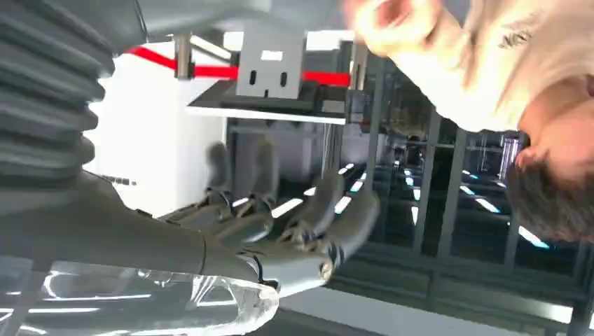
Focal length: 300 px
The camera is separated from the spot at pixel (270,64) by 1.055 meters.
